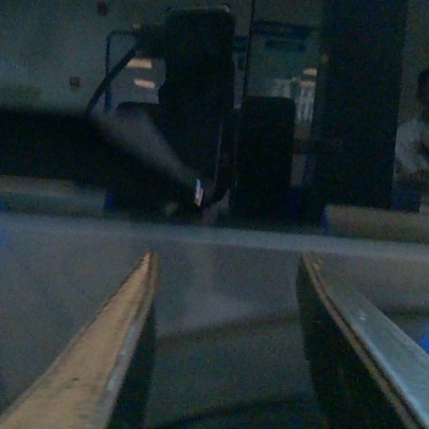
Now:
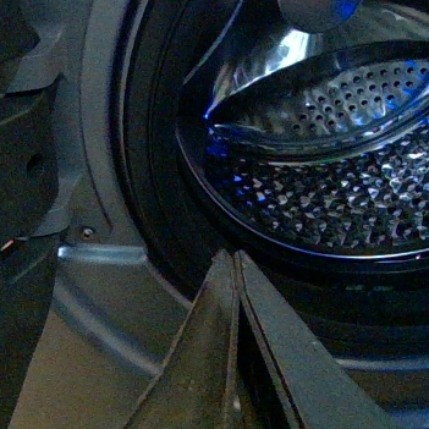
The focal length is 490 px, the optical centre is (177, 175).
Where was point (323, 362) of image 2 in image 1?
on the gripper
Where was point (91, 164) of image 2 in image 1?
out of view
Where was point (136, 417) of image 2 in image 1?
on the gripper
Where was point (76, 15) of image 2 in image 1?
out of view
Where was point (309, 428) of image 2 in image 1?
on the gripper
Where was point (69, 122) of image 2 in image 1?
out of view
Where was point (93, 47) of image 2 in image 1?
out of view
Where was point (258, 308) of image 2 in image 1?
on the gripper
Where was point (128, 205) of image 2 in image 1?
out of view
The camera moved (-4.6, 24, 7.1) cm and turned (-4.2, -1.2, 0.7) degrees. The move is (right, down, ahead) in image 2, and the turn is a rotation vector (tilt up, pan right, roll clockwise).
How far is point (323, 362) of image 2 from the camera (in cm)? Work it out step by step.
Same point in image 1: it moves with the camera, so can't triangulate
Estimated depth ~ 6.8 cm
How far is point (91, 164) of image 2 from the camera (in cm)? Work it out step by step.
Same point in image 1: out of view, so can't triangulate
Estimated depth ~ 26.1 cm
